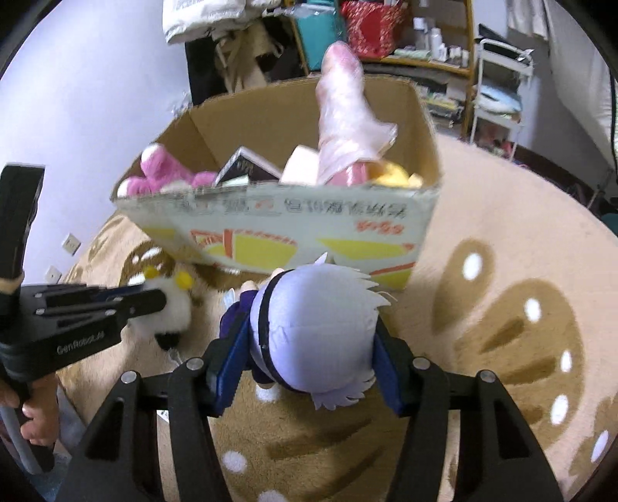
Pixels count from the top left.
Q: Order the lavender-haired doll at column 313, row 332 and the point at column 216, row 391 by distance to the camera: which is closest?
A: The point at column 216, row 391
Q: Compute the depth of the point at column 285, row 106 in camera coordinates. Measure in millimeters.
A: About 201 mm
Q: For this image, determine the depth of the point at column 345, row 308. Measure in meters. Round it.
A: About 0.10 m
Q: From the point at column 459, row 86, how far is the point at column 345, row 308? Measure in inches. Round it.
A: About 39 in
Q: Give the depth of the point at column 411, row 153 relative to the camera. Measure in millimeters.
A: About 180 mm
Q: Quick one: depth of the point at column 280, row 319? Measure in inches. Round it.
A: About 4 in
